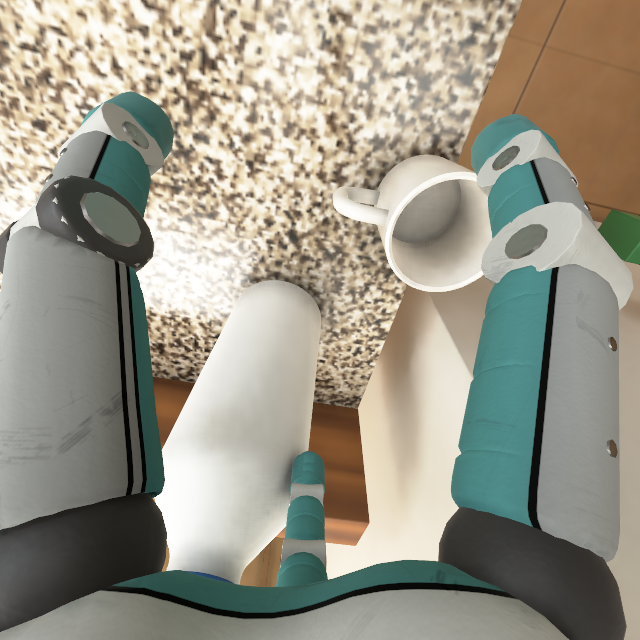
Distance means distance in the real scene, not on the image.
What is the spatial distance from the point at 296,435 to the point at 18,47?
0.326 metres

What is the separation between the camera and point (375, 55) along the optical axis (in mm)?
234

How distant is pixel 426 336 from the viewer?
389 millimetres

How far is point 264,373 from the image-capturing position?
22.3 cm

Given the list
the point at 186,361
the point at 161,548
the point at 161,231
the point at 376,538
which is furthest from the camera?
the point at 376,538

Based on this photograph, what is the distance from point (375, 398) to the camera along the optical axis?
535 mm

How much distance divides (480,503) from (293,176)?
0.916 feet

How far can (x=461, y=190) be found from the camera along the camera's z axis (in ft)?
0.906

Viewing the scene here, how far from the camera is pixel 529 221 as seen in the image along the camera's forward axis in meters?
0.062

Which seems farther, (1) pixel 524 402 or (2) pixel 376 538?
(2) pixel 376 538

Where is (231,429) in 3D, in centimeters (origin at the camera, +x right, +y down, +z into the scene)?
(-4.8, 6.0, 18.4)

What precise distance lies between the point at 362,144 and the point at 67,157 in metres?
0.241

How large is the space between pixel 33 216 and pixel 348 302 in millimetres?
302

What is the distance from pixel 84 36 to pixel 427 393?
0.409 m

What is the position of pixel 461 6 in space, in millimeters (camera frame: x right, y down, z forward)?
(92, -204, 220)

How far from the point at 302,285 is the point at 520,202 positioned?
0.275 m

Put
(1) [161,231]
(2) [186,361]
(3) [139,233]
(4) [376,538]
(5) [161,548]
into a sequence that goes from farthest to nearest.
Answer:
(4) [376,538]
(2) [186,361]
(1) [161,231]
(3) [139,233]
(5) [161,548]

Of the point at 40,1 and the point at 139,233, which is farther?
the point at 40,1

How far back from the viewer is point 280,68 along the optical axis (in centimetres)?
23.9

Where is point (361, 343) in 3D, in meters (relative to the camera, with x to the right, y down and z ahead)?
(0.046, 0.026, 0.375)

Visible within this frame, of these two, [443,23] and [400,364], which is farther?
[400,364]

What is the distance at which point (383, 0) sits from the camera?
21.8 cm

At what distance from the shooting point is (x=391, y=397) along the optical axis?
465mm
